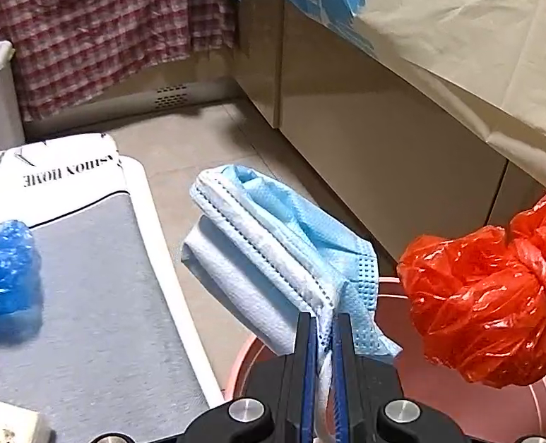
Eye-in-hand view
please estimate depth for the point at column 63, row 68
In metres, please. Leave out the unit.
1.003
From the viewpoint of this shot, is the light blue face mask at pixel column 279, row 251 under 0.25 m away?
yes
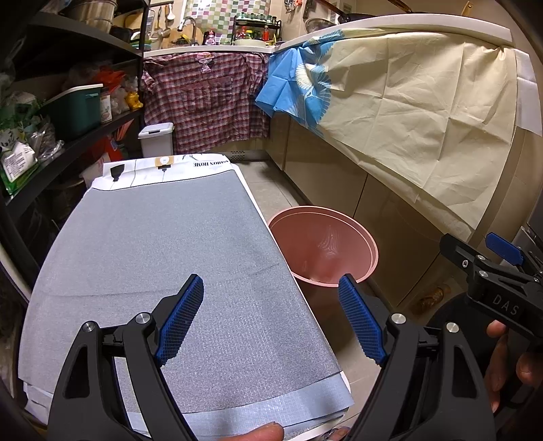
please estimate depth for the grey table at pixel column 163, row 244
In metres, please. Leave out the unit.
0.319
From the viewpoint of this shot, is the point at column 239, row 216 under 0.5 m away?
yes
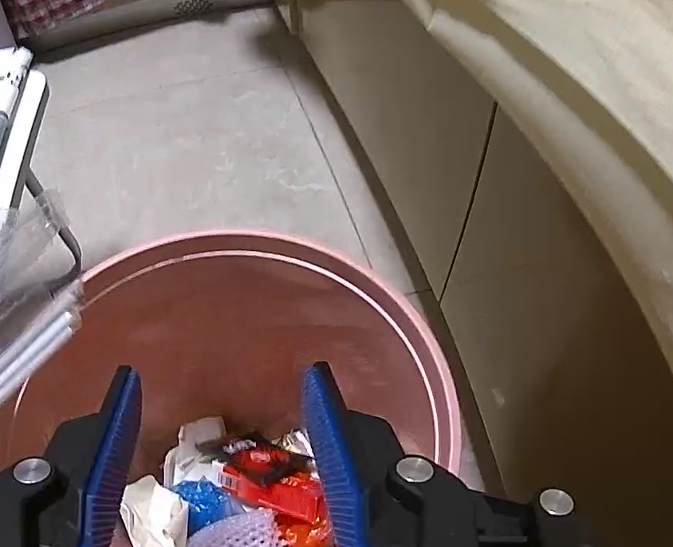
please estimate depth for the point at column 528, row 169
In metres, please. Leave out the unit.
0.276
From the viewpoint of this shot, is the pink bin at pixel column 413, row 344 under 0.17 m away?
no
